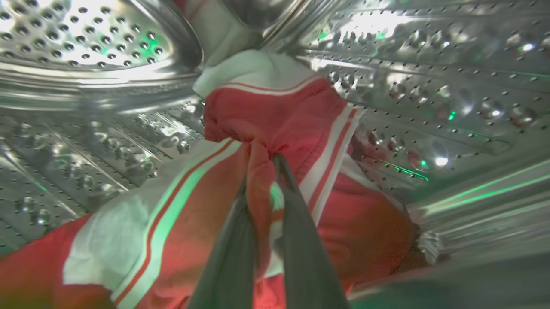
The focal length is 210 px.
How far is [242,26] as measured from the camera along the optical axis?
0.875 feet

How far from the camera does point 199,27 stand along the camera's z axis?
0.252 meters

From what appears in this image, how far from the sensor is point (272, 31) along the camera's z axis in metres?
0.279

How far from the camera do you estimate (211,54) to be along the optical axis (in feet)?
0.928

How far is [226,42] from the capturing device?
0.278 metres

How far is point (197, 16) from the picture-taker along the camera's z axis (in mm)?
240

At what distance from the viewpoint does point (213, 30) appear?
260 mm

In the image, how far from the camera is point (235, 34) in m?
0.273

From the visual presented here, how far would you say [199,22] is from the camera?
0.811 feet
